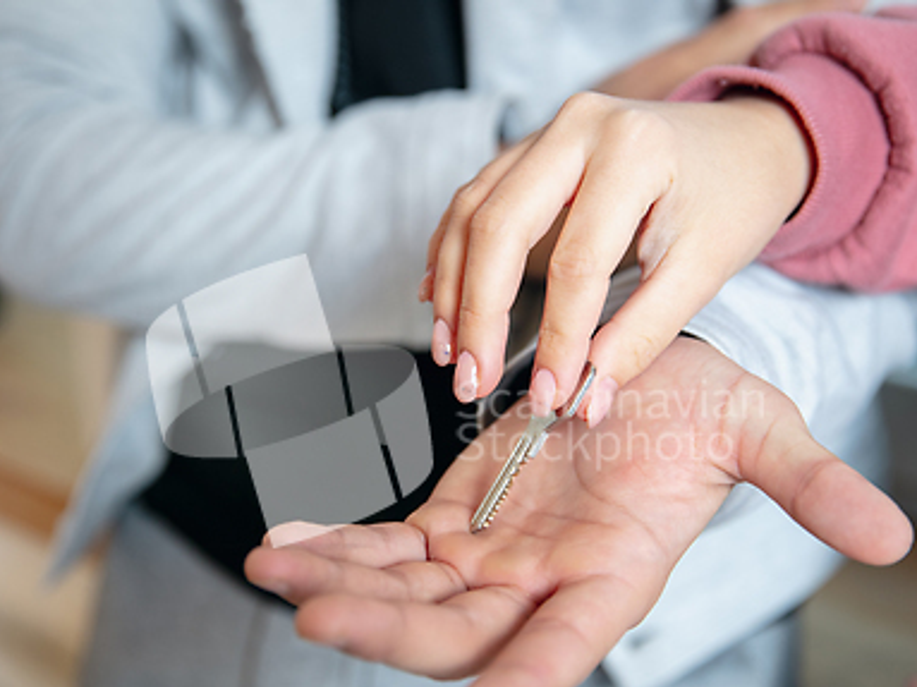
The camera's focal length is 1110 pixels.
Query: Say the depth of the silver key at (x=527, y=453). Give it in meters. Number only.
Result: 0.286
